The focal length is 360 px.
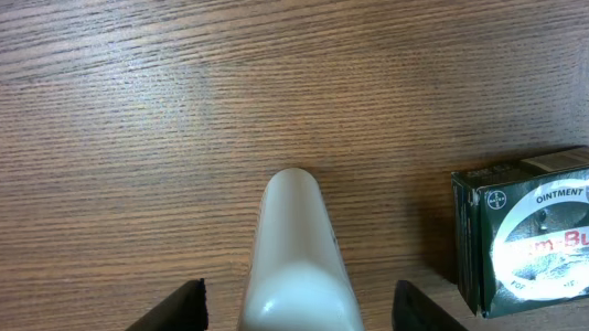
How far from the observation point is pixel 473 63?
6.13 inches

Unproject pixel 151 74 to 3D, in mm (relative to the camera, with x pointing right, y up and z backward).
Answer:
(-63, 40, -159)

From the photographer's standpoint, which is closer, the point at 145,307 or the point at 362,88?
the point at 362,88

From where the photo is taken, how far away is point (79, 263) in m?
0.179

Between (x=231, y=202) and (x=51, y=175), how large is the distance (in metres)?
0.085

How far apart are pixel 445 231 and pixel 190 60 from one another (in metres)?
0.144

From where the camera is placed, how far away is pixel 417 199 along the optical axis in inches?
6.70

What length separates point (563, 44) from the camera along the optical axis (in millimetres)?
154

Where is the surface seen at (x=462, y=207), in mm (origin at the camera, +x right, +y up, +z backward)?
(73, -19, -154)

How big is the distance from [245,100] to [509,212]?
12.0 centimetres

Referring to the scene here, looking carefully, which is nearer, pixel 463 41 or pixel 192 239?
pixel 463 41

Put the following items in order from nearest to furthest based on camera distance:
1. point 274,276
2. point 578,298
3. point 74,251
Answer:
point 274,276
point 578,298
point 74,251

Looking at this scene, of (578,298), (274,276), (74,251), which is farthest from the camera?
(74,251)

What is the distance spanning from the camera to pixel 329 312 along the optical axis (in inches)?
2.93

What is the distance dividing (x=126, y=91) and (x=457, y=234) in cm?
16.5

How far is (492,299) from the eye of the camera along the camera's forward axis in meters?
0.152

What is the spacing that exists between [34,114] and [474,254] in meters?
0.204

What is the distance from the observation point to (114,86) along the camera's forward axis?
16.0cm

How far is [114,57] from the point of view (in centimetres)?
15.7

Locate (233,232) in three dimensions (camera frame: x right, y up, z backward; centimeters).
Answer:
(-3.0, -3.3, -17.5)

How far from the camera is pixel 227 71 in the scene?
6.22 inches

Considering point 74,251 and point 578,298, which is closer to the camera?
point 578,298

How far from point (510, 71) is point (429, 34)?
1.59 inches
